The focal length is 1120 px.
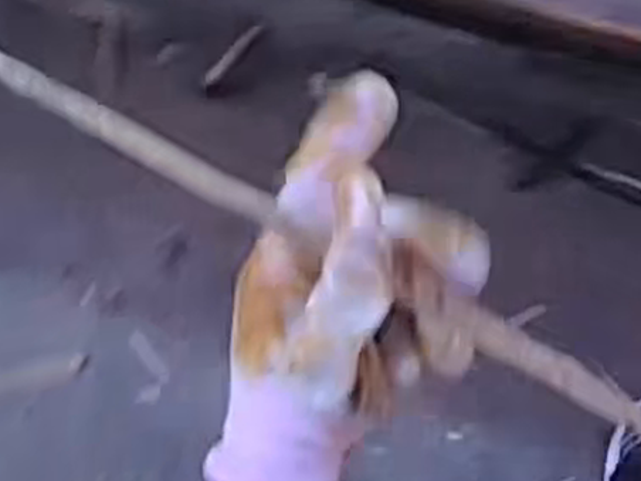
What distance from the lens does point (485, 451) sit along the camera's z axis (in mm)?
1420

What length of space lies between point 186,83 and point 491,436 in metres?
0.59

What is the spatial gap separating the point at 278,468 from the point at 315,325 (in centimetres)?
5.7

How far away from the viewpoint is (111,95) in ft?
4.74

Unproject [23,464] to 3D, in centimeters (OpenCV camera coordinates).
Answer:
(-39.7, 30.2, 155.4)

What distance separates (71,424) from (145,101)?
48.0 centimetres

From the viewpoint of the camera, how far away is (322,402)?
1.402 ft

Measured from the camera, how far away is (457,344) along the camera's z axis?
446 millimetres

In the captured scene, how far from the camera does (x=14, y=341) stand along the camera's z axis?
169.8 centimetres

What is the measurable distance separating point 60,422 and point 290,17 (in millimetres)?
718

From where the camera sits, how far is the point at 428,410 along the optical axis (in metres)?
1.46

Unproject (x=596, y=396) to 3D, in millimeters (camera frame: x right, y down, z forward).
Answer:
(116, 66, 464)

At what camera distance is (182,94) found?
1435 mm

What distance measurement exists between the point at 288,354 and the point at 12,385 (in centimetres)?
125.1

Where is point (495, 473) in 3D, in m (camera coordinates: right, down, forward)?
(0.223, 0.298, 1.412)

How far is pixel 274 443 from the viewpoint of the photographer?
43.0cm

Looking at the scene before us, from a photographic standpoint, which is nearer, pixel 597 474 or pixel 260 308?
pixel 260 308

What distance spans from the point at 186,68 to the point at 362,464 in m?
0.55

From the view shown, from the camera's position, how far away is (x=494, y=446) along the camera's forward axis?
141.5cm

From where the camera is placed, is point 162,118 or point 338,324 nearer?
point 338,324
